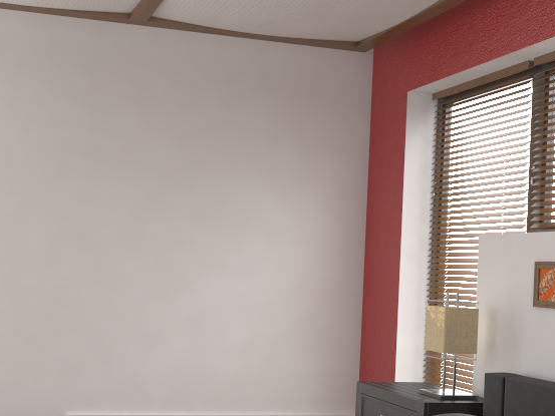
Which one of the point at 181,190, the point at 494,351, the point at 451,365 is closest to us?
the point at 494,351

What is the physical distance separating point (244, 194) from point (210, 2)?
4.63ft

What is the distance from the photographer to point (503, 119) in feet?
16.3

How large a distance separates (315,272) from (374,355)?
2.13ft

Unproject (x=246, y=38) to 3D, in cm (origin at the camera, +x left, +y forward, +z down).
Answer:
(20, 571, -107)

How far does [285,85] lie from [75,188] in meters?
1.51

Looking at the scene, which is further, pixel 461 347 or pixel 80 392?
pixel 80 392

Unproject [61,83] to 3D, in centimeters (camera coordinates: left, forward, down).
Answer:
(129, 529, -74)

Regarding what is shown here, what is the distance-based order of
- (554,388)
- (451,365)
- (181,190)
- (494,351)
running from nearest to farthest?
1. (554,388)
2. (494,351)
3. (451,365)
4. (181,190)

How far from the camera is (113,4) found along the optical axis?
480 cm

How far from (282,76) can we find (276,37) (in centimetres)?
46

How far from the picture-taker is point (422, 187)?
217 inches

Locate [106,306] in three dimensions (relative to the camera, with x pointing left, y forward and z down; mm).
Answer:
(1032, 5309, 594)

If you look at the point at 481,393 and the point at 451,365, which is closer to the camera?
the point at 481,393

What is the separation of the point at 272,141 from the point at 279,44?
628 millimetres

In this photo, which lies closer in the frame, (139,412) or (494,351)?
(494,351)

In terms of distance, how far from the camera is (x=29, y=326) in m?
5.15

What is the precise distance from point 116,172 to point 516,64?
7.72 feet

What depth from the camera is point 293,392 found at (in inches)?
224

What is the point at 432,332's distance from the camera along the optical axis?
422 cm

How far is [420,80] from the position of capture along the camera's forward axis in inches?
211

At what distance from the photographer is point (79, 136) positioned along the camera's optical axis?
17.4 feet

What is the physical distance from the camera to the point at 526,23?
4412 mm
